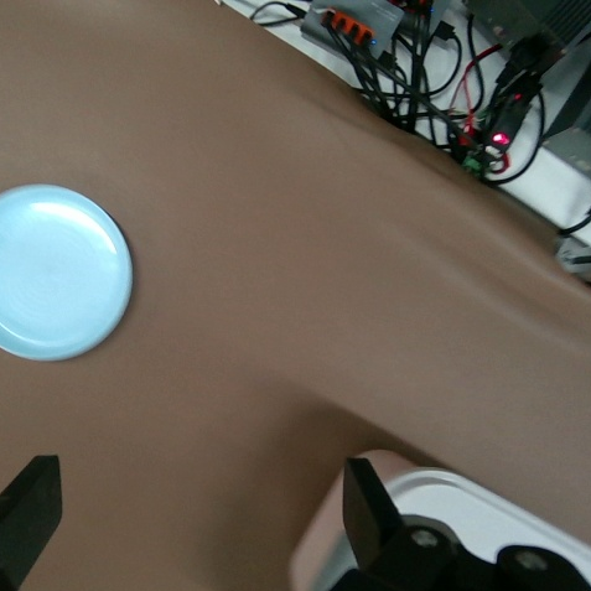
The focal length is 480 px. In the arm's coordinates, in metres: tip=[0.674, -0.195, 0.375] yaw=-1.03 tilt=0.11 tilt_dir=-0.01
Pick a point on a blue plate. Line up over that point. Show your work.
Blue plate: pixel (43, 271)
Spot straight below the gripper: (204, 360)
Gap right in the picture: about -0.173 m
Gap up in the picture: about 0.103 m
Picture right, in the arm's axes = (cos(yaw), sin(yaw)) = (cos(-1.03), sin(-1.03)) = (0.515, -0.857)
Picture up, in the arm's axes = (-sin(yaw), cos(yaw)) = (0.857, 0.515)
Move = gap right * picture right + gap up * picture up = -0.173 * (0.515, -0.857) + 0.103 * (0.857, 0.515) = (-0.001, 0.201) m
New position = tip + move = (0.674, -0.195) + (-0.001, 0.201) = (0.673, 0.006) m
Distance to move = sqrt((-0.001)^2 + 0.201^2) = 0.201 m
Lined up before the move (within 0.02 m)? 0.201 >= 0.02, so no
